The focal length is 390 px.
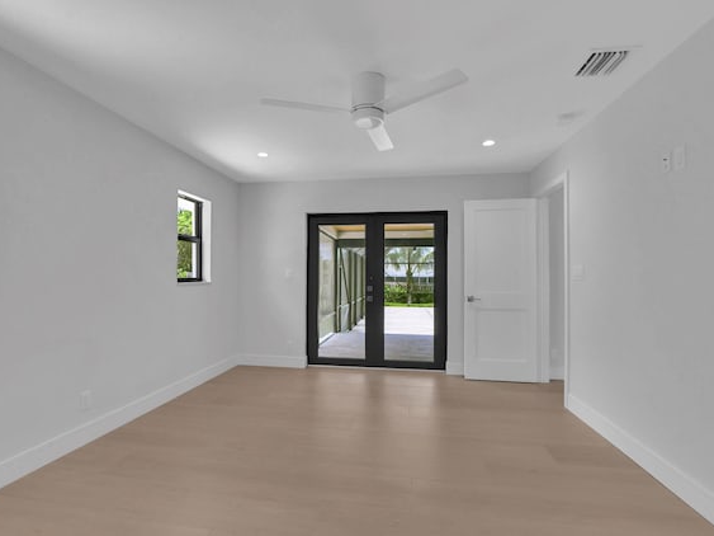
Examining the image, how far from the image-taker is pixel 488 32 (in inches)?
78.0

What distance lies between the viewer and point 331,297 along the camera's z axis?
525 centimetres

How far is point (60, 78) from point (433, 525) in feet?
10.9

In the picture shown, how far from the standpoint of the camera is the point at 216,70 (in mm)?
2324

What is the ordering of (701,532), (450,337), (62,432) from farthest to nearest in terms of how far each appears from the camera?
(450,337) → (62,432) → (701,532)

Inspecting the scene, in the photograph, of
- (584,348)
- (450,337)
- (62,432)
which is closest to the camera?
(62,432)

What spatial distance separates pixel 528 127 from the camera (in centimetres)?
327

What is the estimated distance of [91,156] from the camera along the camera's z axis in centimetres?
274

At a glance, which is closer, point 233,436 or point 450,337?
point 233,436

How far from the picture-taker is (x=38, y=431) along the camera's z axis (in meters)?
2.35

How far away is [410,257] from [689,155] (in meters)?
3.11

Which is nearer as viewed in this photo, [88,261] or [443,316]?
[88,261]

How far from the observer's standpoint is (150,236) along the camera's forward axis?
341cm

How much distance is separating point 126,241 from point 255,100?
1.54m

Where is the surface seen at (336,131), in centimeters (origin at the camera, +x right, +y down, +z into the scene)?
(-17, -115, 329)

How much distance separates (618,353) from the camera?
2.77 meters

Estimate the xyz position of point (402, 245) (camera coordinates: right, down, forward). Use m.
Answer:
(0.58, -0.28, 4.99)

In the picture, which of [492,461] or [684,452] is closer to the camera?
[684,452]

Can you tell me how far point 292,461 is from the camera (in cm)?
247

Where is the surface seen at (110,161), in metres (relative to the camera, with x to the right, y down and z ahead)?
(-1.87, -0.80, 2.93)

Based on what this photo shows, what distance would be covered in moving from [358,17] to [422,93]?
52 cm

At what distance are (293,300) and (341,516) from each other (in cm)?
331

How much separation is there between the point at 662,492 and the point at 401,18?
285 cm
